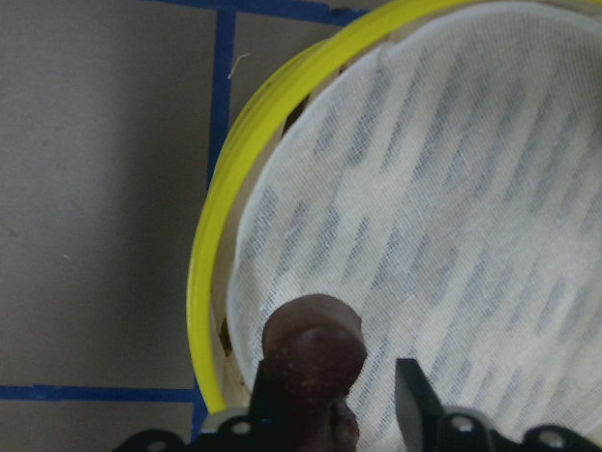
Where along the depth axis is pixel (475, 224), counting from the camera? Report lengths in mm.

197

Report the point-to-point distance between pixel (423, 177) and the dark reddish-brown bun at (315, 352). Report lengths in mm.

88

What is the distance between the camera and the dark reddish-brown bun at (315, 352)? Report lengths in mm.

145

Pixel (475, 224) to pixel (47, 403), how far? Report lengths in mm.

276

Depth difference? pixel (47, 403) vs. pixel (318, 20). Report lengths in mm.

40

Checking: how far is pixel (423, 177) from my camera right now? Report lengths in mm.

188

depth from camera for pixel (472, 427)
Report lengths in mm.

110

